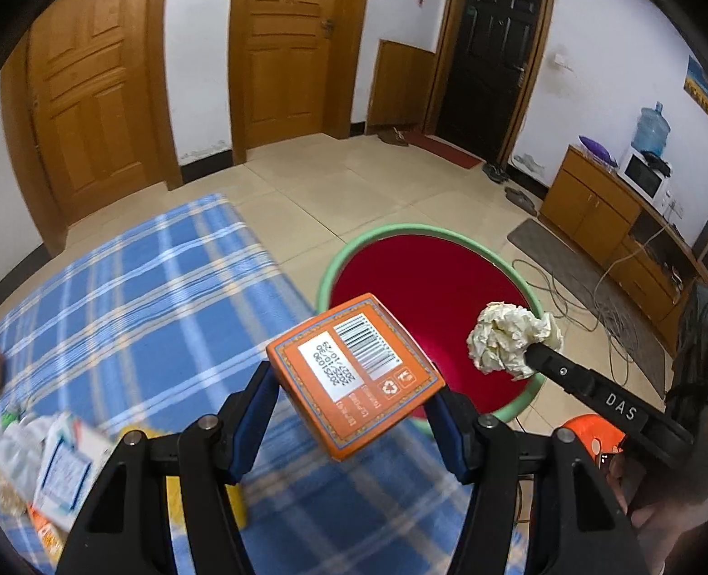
<question>What distance is the orange box located at (349, 358) from the camera at?
[a] 25 cm
[b] 9 cm
[c] 15 cm
[d] 40 cm</question>
<answer>[b] 9 cm</answer>
<question>From where this photo was taken, how far away is the blue plaid table located at (150, 290)?
[a] 37 cm
[b] 12 cm
[c] 21 cm
[d] 7 cm</question>
<answer>[c] 21 cm</answer>
<question>From this vantage point, how far off is the paper ball located at (509, 339)?
[a] 17 cm
[b] 12 cm
[c] 37 cm
[d] 25 cm</question>
<answer>[a] 17 cm</answer>
<question>How much distance separates the camera from the spot at (405, 509)?
[a] 8 cm
[b] 13 cm
[c] 5 cm</question>
<answer>[b] 13 cm</answer>
<question>Now determine: the spot at (301, 122) or the spot at (216, 327), which is farther from the camera?
[a] the spot at (216, 327)
[b] the spot at (301, 122)</question>
<answer>[b] the spot at (301, 122)</answer>
<question>Given the spot at (284, 107) and the spot at (365, 387), return the one closer to the camera.
[a] the spot at (365, 387)
[b] the spot at (284, 107)</question>
<answer>[a] the spot at (365, 387)</answer>
